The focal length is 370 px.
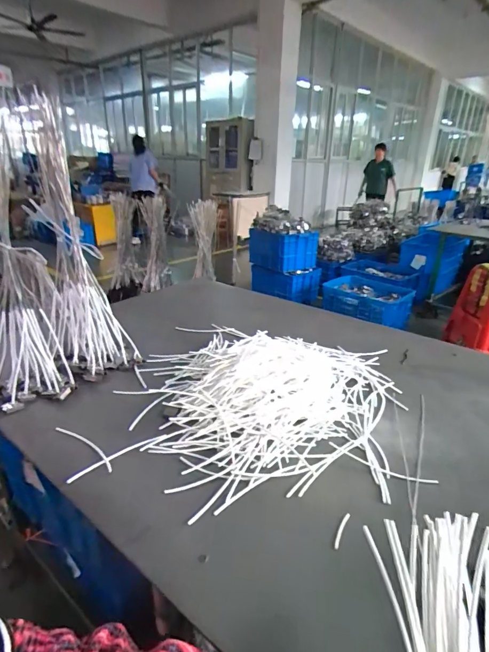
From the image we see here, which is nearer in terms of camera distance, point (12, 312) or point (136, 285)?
point (12, 312)

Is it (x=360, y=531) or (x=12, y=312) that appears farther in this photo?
(x=12, y=312)

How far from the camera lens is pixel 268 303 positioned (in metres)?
1.461

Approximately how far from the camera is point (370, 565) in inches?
19.54

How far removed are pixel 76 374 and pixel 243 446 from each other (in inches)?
19.71

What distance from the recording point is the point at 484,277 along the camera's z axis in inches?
94.87

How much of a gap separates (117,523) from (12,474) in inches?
24.84

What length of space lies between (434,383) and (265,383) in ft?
1.535

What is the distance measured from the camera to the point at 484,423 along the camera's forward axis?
2.615ft

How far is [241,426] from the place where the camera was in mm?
715

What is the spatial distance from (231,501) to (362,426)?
0.320 meters

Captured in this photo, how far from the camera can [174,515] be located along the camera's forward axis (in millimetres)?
574

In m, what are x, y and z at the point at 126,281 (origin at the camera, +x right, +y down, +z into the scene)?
(-0.823, -0.308, 2.617)

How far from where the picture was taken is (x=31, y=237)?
0.892 meters

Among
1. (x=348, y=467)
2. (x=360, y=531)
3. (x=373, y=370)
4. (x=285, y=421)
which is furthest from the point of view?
(x=373, y=370)

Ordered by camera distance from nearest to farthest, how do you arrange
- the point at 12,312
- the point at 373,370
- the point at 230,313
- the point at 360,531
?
the point at 360,531, the point at 12,312, the point at 373,370, the point at 230,313

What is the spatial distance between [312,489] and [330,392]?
25.7 cm

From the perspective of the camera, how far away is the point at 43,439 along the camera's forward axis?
734mm

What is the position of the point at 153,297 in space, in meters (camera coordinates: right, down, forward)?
(-0.383, -0.118, 1.573)

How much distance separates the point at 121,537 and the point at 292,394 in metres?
0.401

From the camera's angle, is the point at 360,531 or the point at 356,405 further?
the point at 356,405

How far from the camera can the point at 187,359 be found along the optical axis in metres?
1.015

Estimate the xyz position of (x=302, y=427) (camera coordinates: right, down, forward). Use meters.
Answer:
(0.111, 0.195, 0.717)
